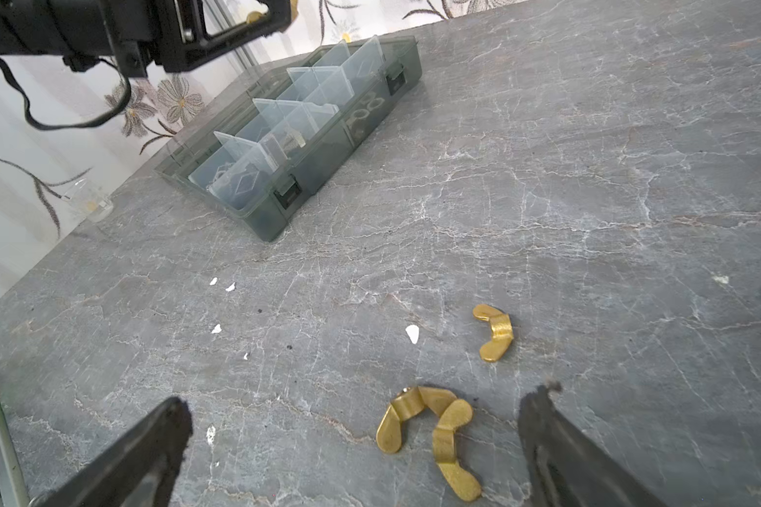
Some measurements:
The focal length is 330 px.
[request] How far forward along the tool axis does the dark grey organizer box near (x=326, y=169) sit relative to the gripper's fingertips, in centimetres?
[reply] 29.7
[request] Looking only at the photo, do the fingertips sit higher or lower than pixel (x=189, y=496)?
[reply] higher
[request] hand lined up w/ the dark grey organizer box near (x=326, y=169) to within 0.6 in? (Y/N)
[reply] N
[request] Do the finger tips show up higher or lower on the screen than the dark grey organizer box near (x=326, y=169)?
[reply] lower
